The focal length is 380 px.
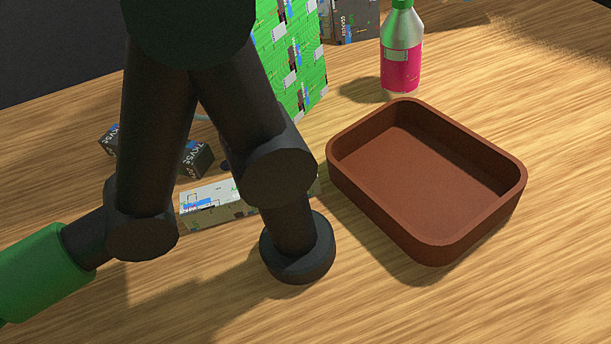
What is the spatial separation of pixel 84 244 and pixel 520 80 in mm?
653

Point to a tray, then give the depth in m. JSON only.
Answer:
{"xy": [425, 179], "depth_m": 0.522}

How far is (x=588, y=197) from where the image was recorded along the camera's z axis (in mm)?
470

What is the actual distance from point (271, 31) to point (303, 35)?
2.93 inches

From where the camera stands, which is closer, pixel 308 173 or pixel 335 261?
pixel 308 173

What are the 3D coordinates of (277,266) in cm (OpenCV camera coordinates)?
(-3.2, 10.7, 43.7)

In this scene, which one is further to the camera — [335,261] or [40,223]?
[40,223]

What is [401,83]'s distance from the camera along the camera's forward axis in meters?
0.609

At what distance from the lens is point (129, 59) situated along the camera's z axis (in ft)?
0.809

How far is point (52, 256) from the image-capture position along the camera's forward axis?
36.0 centimetres

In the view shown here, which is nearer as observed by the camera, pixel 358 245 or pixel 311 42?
pixel 358 245

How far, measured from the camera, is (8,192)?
642 millimetres

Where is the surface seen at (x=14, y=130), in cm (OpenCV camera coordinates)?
(-57.3, -8.1, 75.7)

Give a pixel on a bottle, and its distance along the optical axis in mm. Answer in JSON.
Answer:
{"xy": [401, 51], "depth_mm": 566}

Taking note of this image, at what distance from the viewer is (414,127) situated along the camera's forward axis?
23.12 inches

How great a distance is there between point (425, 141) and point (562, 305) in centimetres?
26.4

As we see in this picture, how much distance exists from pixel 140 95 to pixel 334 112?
0.418 m

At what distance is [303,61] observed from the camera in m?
0.590

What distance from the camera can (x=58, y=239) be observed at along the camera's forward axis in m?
0.370
